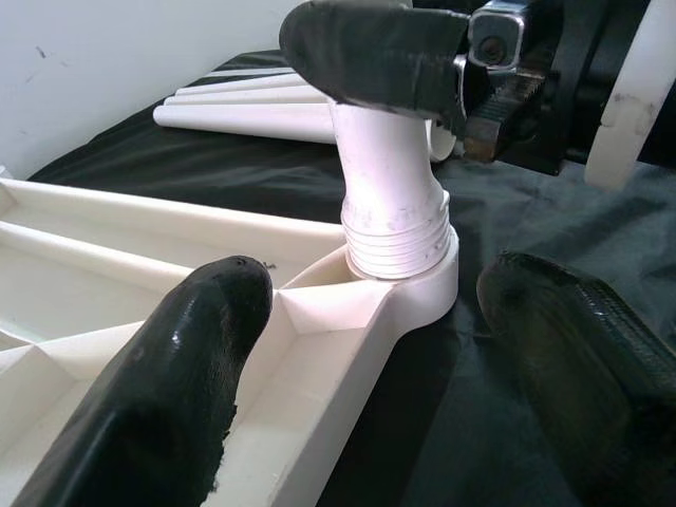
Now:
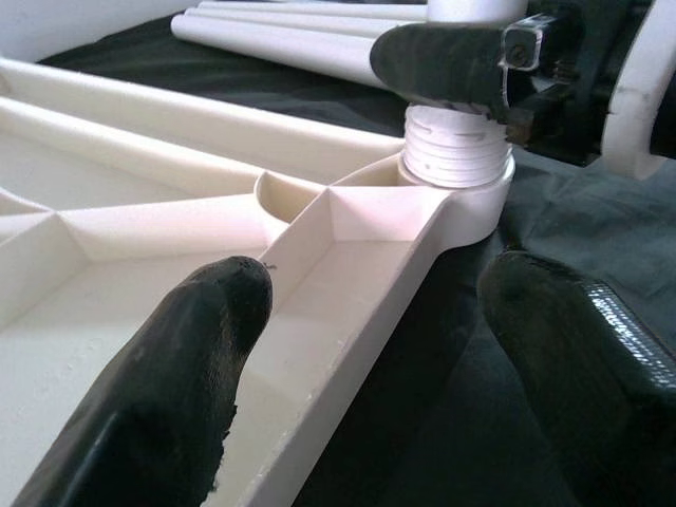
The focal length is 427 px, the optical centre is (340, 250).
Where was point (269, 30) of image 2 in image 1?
[241, 107]
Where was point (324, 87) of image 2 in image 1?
[297, 152]
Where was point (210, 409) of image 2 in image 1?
on the gripper
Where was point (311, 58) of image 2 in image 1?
[281, 128]
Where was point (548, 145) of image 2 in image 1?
moved
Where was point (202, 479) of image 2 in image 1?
on the gripper
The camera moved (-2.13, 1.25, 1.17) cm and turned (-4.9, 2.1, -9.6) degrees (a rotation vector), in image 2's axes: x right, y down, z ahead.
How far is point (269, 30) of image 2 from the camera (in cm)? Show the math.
Match in image 1: (241, 107)
Lens distortion: small
Corrected for the turn = (241, 107) rotated by (4.9, -2.1, 9.6) degrees = (250, 47)
Disparity in x = 250 − 269 = -19 px
Pixels from centre = 250 − 340 = -90 px
Depth = (focal length × move right − pixels from centre × move ahead) / disparity = (427 × (-2.13) − (-90) × 1.17) / (-19) = (-909.51 − (-105.3)) / (-19) = -804.21 / (-19) = 42.3 cm
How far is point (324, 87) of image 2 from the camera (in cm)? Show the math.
Match in image 1: (297, 152)
Lens distortion: small
Corrected for the turn = (297, 152) rotated by (4.9, -2.1, 9.6) degrees = (301, 105)
Disparity in x = 301 − 324 = -23 px
Pixels from centre = 301 − 340 = -39 px
Depth = (focal length × move right − pixels from centre × move ahead) / disparity = (427 × (-2.13) − (-39) × 1.17) / (-23) = (-909.51 − (-45.63)) / (-23) = -863.88 / (-23) = 37.6 cm
